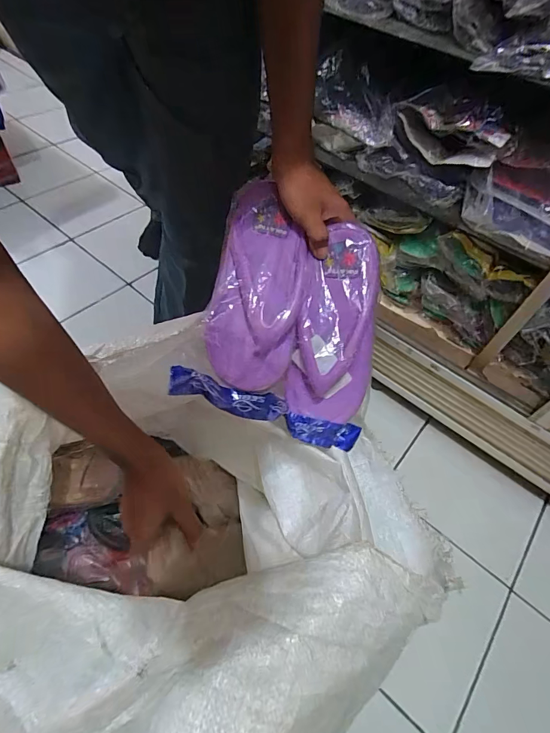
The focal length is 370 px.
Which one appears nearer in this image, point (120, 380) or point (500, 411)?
point (120, 380)

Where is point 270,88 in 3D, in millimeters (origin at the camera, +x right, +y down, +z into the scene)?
(-5, -320, 431)

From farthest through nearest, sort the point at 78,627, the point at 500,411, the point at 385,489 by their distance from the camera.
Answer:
the point at 500,411 → the point at 385,489 → the point at 78,627

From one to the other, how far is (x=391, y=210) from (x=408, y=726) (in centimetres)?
94.3

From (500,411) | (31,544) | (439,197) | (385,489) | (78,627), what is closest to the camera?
(78,627)

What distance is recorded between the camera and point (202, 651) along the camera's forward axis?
1.018 ft

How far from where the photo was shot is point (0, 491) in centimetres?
43.8

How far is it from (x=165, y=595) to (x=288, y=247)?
43.3 cm

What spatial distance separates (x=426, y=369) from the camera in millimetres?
832

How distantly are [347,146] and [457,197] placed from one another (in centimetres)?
23.6

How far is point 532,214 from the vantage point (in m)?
0.627

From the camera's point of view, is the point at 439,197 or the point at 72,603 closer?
the point at 72,603

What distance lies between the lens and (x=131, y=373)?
584mm

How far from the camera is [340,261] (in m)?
0.461

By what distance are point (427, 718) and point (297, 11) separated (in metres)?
1.017

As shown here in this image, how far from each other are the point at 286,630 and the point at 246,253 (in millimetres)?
378

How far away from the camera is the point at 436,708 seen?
642mm

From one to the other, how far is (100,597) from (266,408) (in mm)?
262

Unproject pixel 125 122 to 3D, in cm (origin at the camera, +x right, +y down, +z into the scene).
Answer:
(-24.3, -39.7, 60.9)

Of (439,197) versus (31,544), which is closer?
(31,544)

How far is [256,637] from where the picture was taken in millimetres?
296

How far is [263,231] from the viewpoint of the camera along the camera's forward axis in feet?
1.532

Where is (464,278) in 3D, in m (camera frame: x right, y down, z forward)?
(0.381, -0.176, 0.752)
